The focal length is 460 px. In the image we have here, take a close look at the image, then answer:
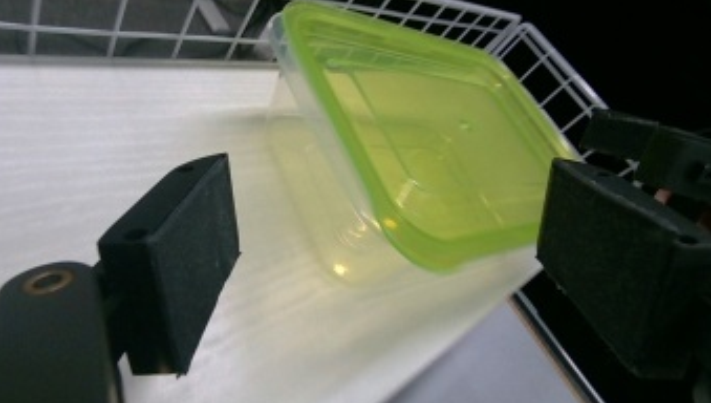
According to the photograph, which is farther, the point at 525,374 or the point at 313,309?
the point at 525,374

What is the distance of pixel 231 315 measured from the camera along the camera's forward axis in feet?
1.09

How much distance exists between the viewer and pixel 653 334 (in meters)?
0.08

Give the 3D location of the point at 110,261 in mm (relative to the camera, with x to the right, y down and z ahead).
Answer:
(-39, 10, 73)

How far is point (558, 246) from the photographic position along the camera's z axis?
105mm

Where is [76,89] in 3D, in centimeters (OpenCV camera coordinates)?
(-22.8, -9.2, 37.1)

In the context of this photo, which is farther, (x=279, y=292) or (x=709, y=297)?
(x=279, y=292)

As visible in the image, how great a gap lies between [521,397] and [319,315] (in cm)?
25.6

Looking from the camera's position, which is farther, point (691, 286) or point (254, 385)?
point (254, 385)

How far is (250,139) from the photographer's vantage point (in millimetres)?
448

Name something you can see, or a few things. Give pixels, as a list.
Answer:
- container (418, 143)

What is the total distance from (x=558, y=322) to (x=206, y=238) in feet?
1.97

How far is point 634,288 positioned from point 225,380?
0.932ft

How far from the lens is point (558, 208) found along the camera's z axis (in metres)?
0.10

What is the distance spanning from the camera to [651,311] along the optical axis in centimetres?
7.6

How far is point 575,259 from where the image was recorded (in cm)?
9.7

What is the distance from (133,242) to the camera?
0.07m

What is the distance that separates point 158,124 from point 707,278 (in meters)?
0.40
